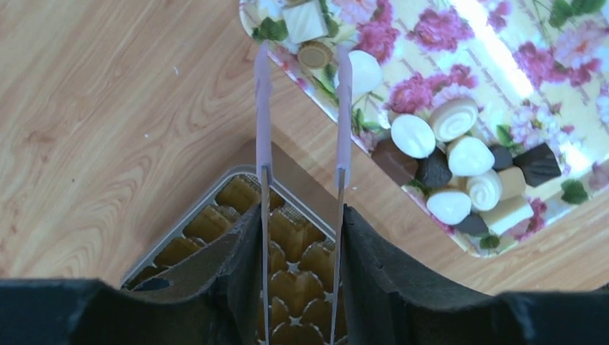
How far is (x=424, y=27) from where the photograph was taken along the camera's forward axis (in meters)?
0.257

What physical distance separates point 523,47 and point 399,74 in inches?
3.42

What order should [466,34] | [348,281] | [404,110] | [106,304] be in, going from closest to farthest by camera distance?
[106,304] < [348,281] < [466,34] < [404,110]

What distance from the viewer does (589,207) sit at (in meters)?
0.314

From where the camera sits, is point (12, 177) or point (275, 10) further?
point (12, 177)

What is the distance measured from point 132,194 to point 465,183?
29.1 centimetres

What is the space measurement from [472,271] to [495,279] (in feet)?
0.079

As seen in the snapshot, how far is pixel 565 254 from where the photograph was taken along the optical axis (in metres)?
0.335

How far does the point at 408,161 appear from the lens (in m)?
0.287

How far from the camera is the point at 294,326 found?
1.110 ft

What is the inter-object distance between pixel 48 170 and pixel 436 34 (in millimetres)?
351

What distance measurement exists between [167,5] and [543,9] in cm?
26.3

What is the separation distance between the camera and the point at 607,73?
0.859ft

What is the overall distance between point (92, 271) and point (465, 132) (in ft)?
1.269

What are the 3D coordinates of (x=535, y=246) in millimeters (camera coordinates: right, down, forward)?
(209, 67, 334)

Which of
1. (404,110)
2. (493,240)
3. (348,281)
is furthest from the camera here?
(493,240)

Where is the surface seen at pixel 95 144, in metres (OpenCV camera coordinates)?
(-0.183, -0.024, 0.324)

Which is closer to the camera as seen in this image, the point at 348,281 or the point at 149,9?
the point at 348,281

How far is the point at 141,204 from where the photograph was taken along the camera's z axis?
0.348m

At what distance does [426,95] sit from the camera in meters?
0.278

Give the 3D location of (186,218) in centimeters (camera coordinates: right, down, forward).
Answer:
(-8.9, 3.5, 28.2)

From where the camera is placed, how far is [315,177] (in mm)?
321

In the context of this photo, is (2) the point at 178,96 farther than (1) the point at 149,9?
Yes
